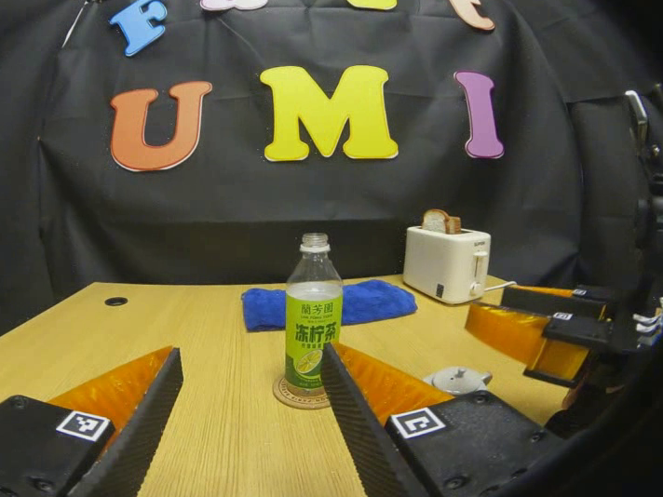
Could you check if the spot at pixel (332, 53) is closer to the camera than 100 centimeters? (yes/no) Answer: Yes
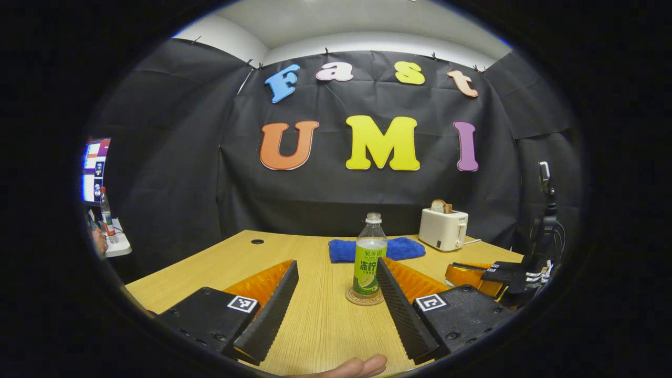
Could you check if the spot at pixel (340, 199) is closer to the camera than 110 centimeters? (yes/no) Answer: Yes
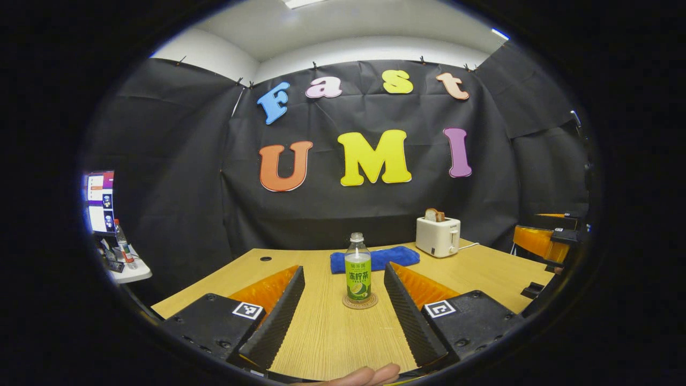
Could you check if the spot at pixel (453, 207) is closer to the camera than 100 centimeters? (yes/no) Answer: Yes
